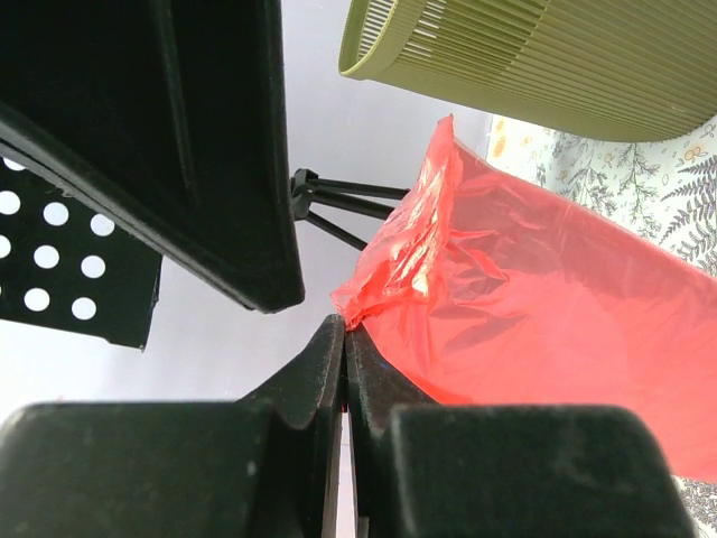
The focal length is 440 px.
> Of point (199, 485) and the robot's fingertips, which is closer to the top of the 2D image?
The robot's fingertips.
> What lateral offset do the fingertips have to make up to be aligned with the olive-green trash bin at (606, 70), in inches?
Right 7.9 inches.
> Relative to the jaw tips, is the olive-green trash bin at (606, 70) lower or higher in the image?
Higher.
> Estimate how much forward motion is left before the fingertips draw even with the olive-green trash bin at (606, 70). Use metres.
0.259 metres.
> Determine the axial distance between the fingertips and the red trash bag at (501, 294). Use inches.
1.0 inches.
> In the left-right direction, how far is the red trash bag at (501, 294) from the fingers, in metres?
Right 0.062 metres.
